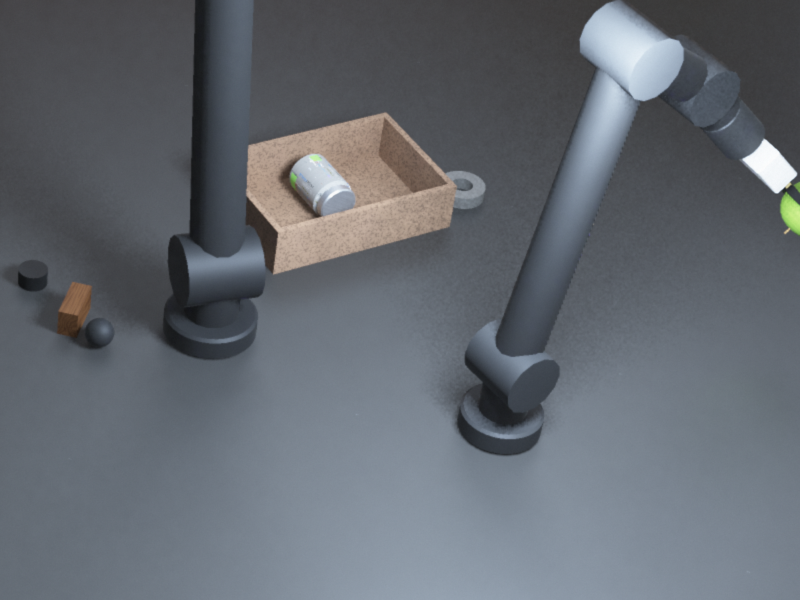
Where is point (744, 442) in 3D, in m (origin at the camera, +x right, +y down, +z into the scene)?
(0.468, 0.193, 3.254)

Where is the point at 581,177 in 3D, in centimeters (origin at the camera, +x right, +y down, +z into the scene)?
(22.4, -15.1, 295.8)

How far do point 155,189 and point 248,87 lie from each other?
1.592 feet

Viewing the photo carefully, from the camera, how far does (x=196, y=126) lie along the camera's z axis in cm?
309.5

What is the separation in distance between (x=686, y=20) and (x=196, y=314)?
1.255 meters

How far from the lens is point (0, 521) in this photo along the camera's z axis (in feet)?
9.687

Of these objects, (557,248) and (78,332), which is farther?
(78,332)

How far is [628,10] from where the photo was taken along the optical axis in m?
2.890

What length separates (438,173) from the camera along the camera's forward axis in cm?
351.9

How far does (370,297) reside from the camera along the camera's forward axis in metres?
3.392

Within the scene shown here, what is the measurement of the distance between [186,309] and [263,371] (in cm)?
13.5

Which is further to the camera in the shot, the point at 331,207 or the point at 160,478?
the point at 331,207

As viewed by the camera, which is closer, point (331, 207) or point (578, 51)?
point (331, 207)

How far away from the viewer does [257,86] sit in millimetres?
3767

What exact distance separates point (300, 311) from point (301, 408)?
0.204 m

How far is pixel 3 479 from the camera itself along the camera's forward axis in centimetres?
301.0

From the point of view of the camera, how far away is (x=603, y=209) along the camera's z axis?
3632 millimetres

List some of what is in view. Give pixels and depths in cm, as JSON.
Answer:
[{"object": "jar", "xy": [321, 186], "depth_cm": 348.0}, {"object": "ball", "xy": [99, 332], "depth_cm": 320.4}]
